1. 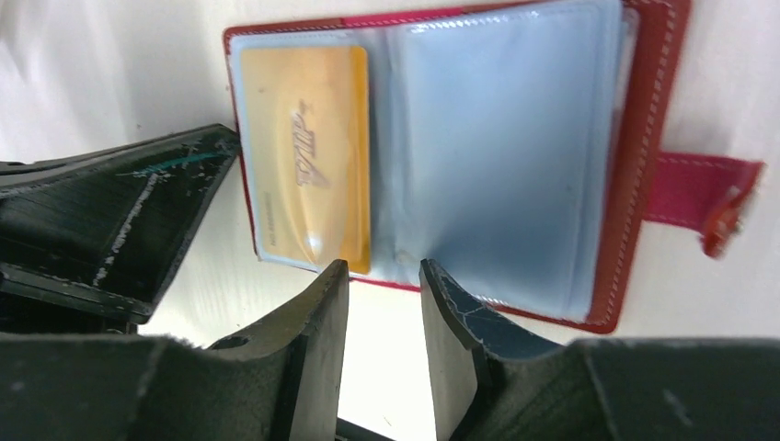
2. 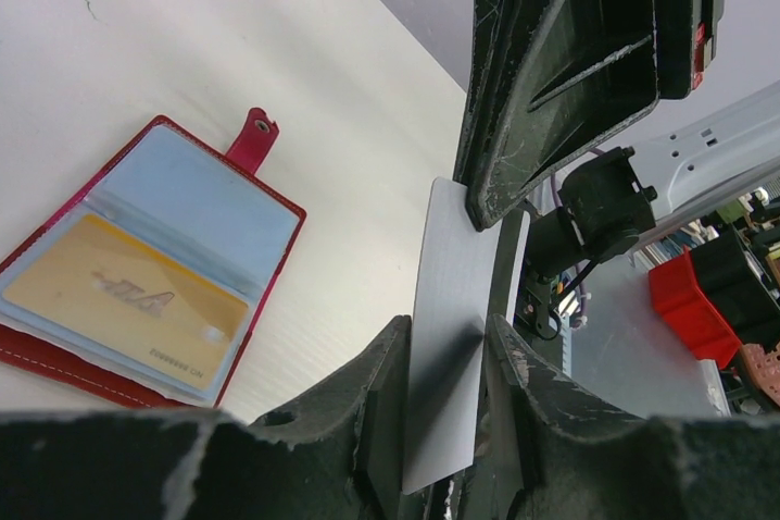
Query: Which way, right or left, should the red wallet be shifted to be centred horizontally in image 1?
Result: left
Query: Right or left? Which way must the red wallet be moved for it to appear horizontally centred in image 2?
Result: right
